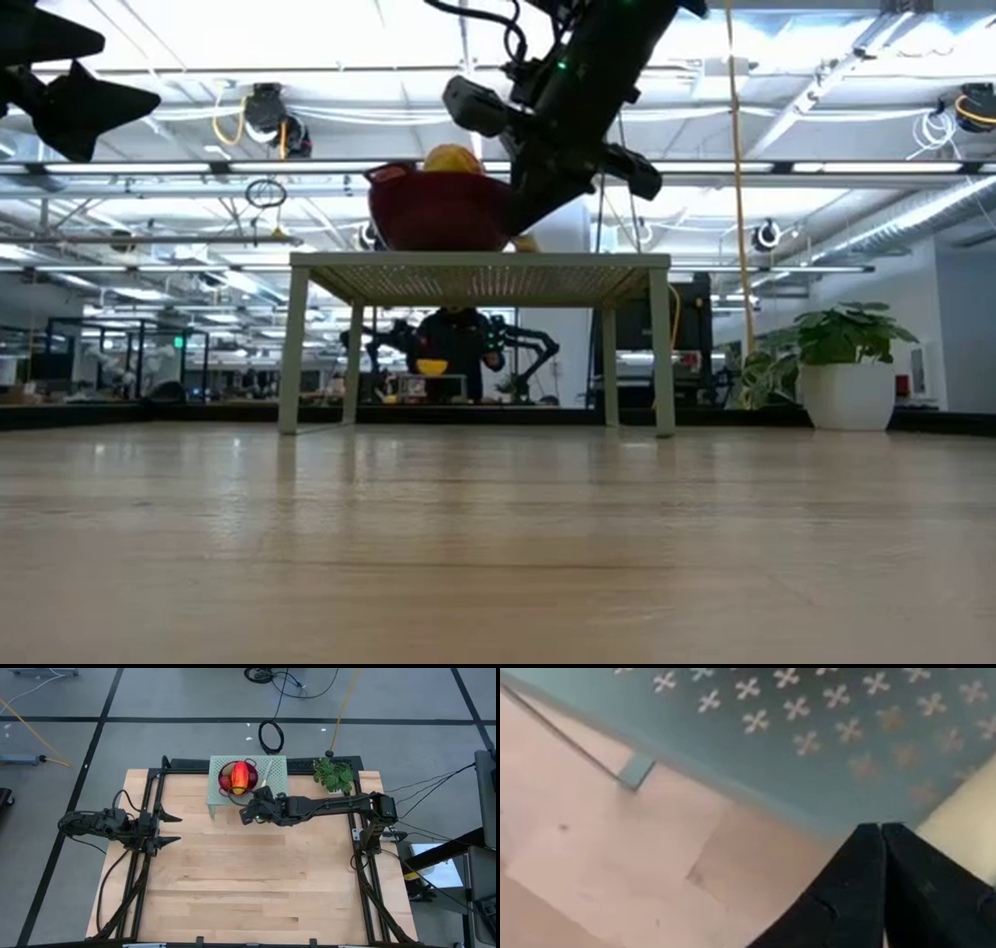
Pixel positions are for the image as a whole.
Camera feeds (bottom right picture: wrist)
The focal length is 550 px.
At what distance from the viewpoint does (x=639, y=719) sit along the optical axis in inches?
6.35

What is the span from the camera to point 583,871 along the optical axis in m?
0.324

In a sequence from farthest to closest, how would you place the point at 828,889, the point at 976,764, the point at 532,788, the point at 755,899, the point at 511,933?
1. the point at 532,788
2. the point at 511,933
3. the point at 755,899
4. the point at 976,764
5. the point at 828,889

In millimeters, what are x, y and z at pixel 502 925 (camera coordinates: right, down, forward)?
(-131, 62, 325)

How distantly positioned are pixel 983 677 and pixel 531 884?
0.908ft

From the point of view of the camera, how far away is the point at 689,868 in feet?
1.007

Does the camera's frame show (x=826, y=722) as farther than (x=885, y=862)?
Yes

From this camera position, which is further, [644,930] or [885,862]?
[644,930]

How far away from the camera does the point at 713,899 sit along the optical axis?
0.297 meters

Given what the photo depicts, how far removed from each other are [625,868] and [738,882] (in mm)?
66

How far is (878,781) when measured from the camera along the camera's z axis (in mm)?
134

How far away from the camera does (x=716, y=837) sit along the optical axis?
0.309m

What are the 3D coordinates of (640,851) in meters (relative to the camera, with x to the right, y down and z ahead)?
(-0.058, 0.023, 0.319)

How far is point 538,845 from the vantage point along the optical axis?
0.338 metres

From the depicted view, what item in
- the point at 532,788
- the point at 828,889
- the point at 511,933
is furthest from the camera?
the point at 532,788

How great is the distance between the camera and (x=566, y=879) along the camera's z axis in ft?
1.065

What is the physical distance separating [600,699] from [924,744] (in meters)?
0.096

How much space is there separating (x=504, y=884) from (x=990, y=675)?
0.292 m

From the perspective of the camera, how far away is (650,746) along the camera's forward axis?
0.158 metres

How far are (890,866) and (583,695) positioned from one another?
12.0 centimetres

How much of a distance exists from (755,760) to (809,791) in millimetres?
18

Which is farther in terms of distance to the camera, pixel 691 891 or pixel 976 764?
pixel 691 891

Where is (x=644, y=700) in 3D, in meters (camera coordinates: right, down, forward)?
(-0.030, -0.032, 0.163)
